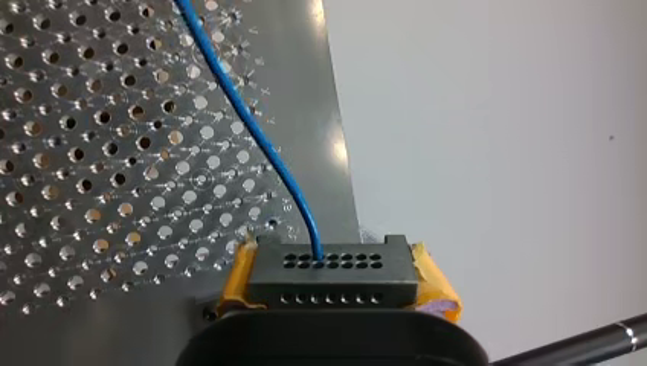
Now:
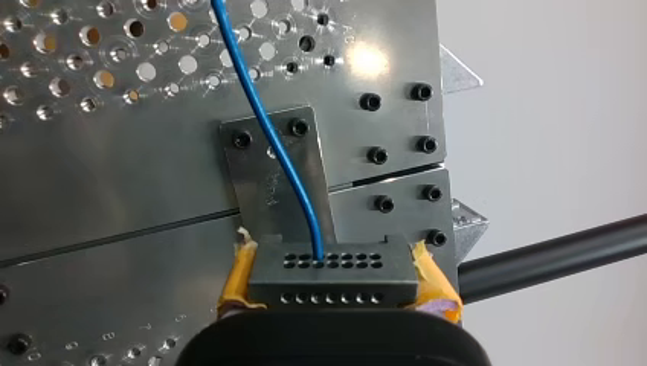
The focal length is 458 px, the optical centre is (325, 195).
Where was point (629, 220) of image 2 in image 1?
[540, 349]
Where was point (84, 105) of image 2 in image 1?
[92, 294]
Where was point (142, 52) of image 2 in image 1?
[138, 254]
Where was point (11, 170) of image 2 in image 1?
[33, 344]
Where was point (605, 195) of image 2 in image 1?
[516, 330]
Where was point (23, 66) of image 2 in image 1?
[49, 269]
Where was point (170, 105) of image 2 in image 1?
[156, 290]
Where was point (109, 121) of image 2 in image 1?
[110, 304]
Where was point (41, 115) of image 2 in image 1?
[60, 303]
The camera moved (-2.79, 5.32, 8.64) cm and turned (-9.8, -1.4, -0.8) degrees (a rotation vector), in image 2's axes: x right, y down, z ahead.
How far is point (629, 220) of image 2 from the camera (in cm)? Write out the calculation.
In image 1: (540, 349)
Lens distortion: small
Without the rotation = (540, 349) rotated by (9.8, 1.4, 0.8) degrees = (543, 270)
Disparity in x = 543 - 629 = -86 px
Pixels from centre = 543 - 325 = 218 px
Depth = (focal length * move right - pixels from centre * move ahead) / disparity = (458 * (-2.79) - 218 * 8.64) / (-86) = (-1277.82 - 1883.52) / (-86) = -3161.34 / (-86) = 36.8 cm
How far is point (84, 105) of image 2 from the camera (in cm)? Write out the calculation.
In image 1: (92, 294)
Lens distortion: small
Without the rotation = (92, 294) rotated by (9.8, 1.4, 0.8) degrees = (110, 210)
Disparity in y = 210 - 105 = 105 px
Pixels from centre = 210 - 195 = 15 px
Depth = (focal length * move down - pixels from centre * move ahead) / disparity = (458 * 5.32 - 15 * 8.64) / 105 = (2436.56 - 129.6) / 105 = 2306.96 / 105 = 22.0 cm
